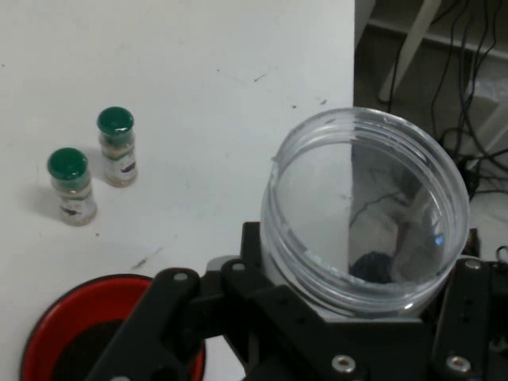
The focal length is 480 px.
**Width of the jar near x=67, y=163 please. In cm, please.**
3.3 centimeters

